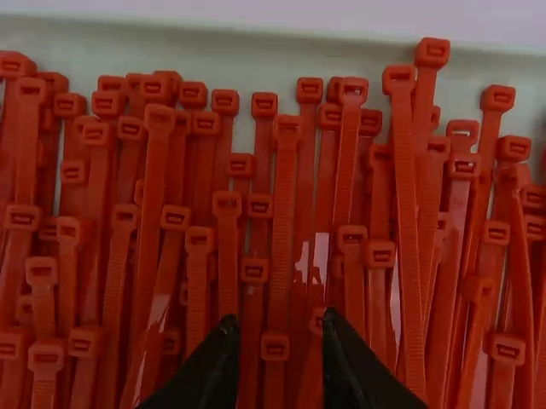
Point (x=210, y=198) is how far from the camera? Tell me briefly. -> The z-distance from the camera to point (x=210, y=198) is 11.3 centimeters.
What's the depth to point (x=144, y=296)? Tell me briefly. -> By my estimate, point (x=144, y=296) is 10.4 centimeters from the camera.
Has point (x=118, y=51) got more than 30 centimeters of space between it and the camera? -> no
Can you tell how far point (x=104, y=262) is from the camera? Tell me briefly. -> Measured from the camera, point (x=104, y=262) is 10.6 centimeters away.
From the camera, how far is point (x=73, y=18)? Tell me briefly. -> The camera sees point (x=73, y=18) at a depth of 11.6 centimeters.
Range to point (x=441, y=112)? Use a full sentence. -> The distance between the camera and point (x=441, y=112) comes out to 11.8 centimeters.
